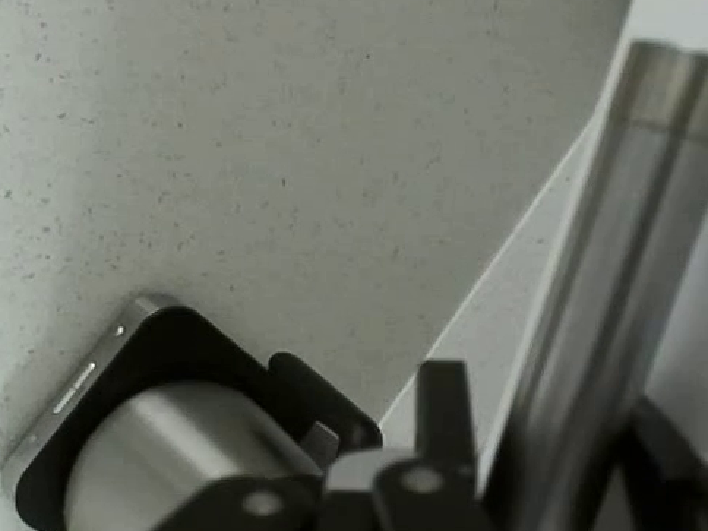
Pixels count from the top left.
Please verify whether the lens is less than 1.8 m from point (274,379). yes
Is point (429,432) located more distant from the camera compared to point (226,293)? no
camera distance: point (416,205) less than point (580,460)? no
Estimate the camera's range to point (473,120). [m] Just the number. 0.867
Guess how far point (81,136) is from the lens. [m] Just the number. 0.670
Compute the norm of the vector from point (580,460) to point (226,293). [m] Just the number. 0.630
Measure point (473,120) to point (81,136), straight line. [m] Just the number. 0.332
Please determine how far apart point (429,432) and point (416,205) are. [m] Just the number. 0.718
